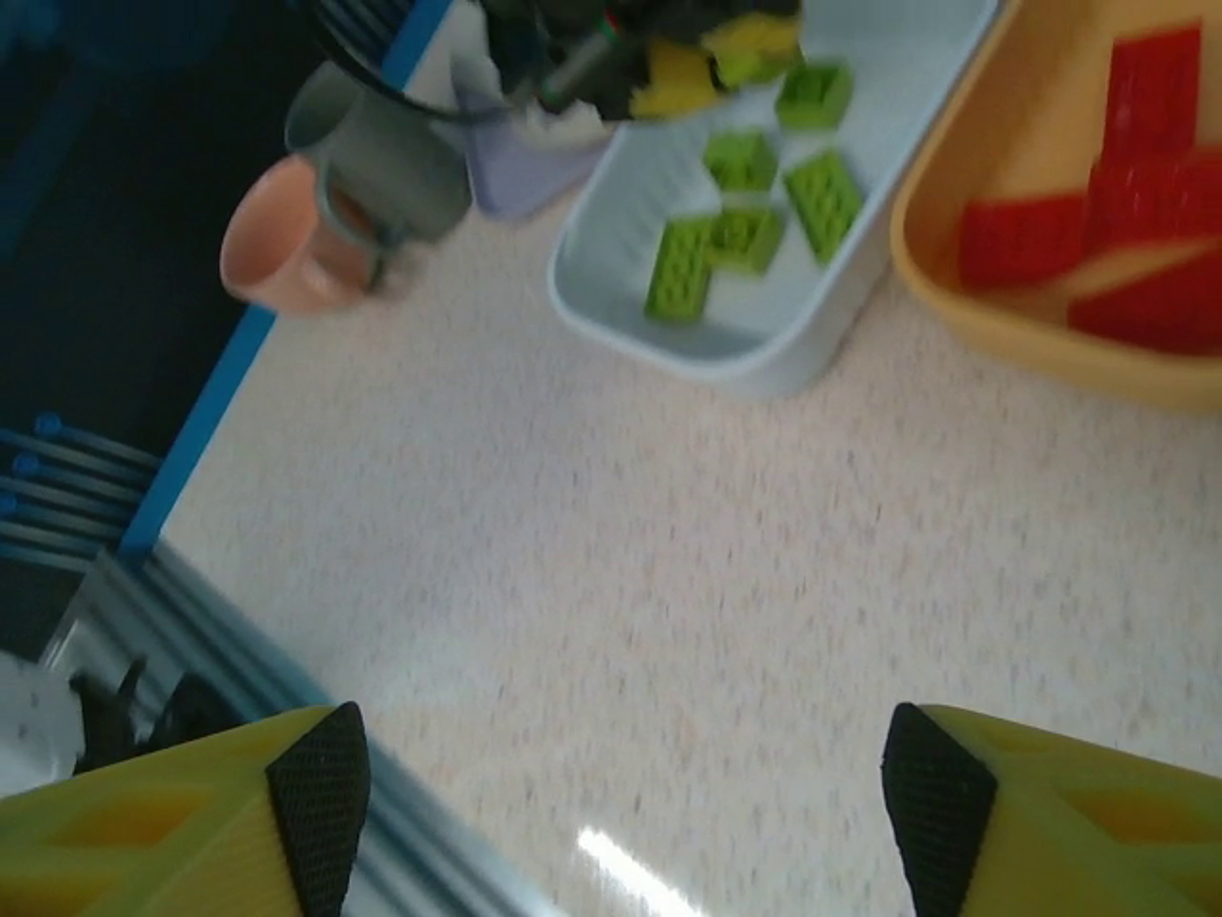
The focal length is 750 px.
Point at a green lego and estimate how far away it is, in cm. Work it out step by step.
Pixel: (825, 195)
Edges: (801, 220), (860, 190)
Size in the image = sqrt((860 - 801)^2 + (220 - 190)^2) = 66 px
Actual size: about 3.3 cm
Depth = focal length * actual size / size in the image = 750 * 3.3 / 66 = 37.5 cm
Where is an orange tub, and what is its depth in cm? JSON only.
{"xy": [1020, 128], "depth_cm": 34.9}
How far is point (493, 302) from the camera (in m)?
0.518
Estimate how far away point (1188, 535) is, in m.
0.280
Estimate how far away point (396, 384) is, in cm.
54.2
